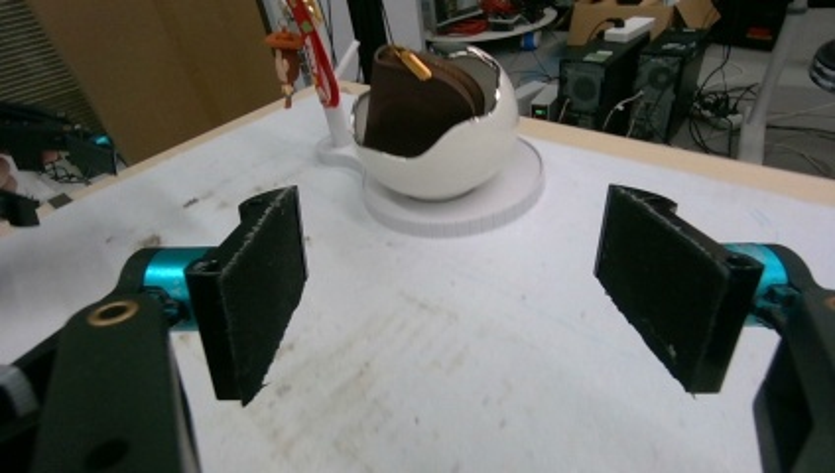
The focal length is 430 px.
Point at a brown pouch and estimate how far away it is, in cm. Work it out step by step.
Position in the image: (418, 105)
Edges: (369, 95), (473, 116)
Apparent size = √((473 − 369)² + (116 − 95)²) = 106 px
Actual size ≈ 7.9 cm
Distance from the camera = focal length × actual size ÷ apparent size = 430 × 7.9 ÷ 106 = 32.0 cm
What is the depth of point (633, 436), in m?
0.203
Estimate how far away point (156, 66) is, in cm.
162.6
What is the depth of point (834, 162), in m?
1.344
